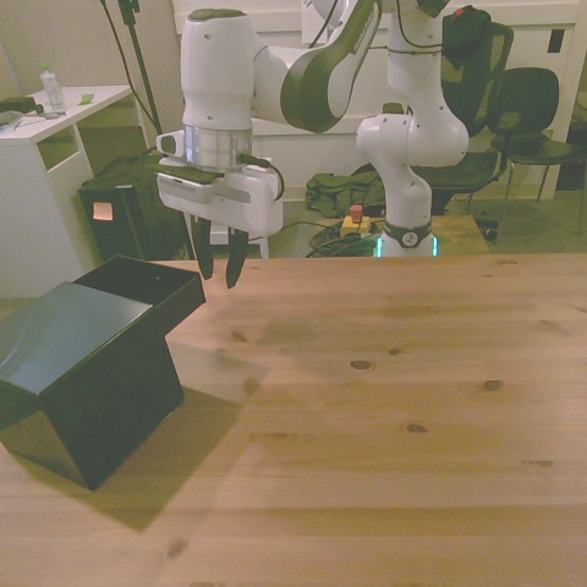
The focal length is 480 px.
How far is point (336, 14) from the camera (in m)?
0.70
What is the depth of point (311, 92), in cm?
57.7
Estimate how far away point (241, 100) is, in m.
0.58
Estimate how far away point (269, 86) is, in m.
0.60
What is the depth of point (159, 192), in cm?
68.0
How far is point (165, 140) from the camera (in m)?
0.62
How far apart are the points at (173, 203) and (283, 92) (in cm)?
22.1
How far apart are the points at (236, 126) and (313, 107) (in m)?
0.10
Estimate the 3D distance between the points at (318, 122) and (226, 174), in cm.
13.3
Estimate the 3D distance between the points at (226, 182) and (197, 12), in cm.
19.0
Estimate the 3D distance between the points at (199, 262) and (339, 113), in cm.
28.7
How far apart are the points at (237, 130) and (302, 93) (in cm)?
9.1
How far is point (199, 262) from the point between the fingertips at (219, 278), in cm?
3.6
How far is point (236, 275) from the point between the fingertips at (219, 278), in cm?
3.9
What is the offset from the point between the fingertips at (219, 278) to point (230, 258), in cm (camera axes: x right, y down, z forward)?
2.5, -2.6, -4.1
